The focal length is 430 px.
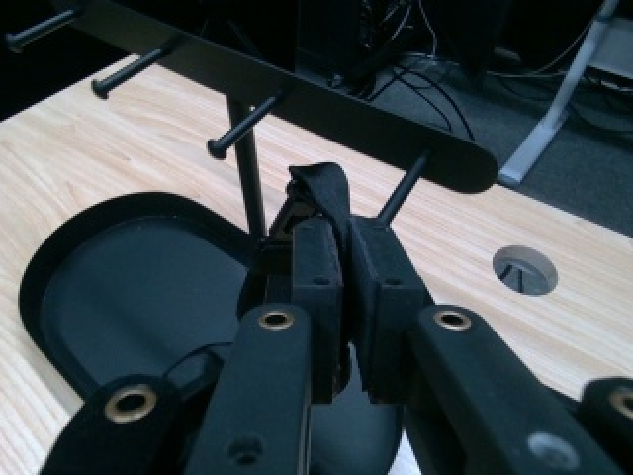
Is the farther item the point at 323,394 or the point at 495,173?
the point at 495,173

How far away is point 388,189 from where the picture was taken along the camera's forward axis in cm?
40.6

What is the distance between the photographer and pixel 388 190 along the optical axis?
0.405m

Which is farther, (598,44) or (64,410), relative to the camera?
(598,44)

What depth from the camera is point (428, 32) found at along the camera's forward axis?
1775 mm

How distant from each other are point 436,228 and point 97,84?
28.3 centimetres

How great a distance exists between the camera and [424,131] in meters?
0.153

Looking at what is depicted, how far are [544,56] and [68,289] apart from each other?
1910 millimetres

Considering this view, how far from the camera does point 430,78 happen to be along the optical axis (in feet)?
5.784

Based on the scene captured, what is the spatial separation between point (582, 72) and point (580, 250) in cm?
126.2

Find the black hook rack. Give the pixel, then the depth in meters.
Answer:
(281, 84), 0.174 meters

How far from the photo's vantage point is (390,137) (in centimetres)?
16.2

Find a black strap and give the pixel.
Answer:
(325, 187)

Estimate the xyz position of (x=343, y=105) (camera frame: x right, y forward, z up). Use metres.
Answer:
(0.010, 0.164, 0.050)

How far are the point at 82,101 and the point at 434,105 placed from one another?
54.88 inches

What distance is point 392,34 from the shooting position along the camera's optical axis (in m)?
1.729

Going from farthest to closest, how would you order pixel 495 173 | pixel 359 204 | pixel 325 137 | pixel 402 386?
1. pixel 359 204
2. pixel 325 137
3. pixel 495 173
4. pixel 402 386

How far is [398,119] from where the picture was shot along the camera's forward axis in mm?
155

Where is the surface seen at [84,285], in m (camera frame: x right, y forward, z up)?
(-0.182, 0.331, -0.038)
